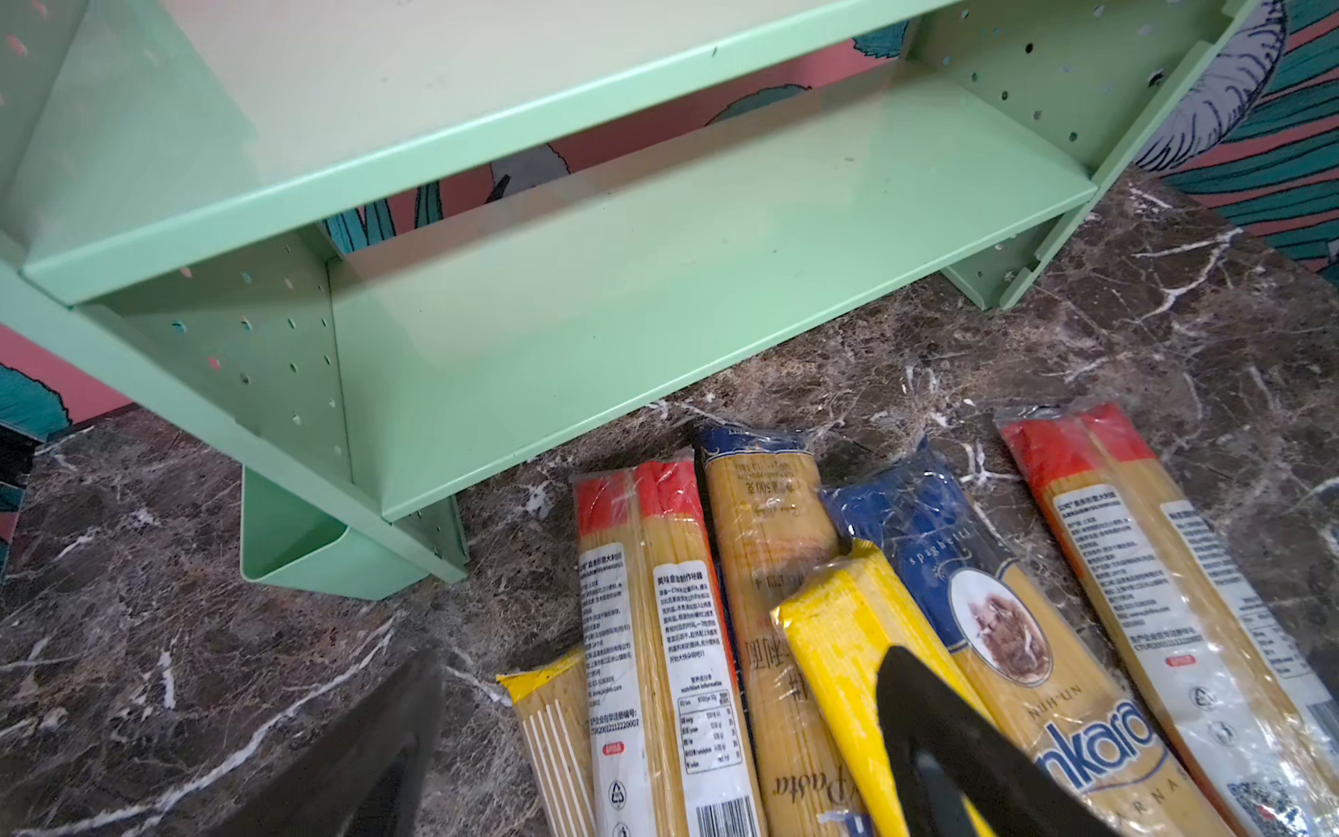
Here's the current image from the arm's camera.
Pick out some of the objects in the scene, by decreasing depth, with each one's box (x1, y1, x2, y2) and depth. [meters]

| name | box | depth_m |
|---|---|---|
| yellow pasta package | [699, 425, 870, 837] | 0.292 |
| green bin | [240, 469, 428, 600] | 0.282 |
| yellow pasta package | [497, 647, 596, 837] | 0.275 |
| blue spaghetti package | [820, 445, 1230, 837] | 0.235 |
| yellow pasta package | [574, 452, 766, 837] | 0.233 |
| yellow pasta package | [774, 540, 993, 837] | 0.233 |
| green metal shelf | [0, 0, 1253, 598] | 0.122 |

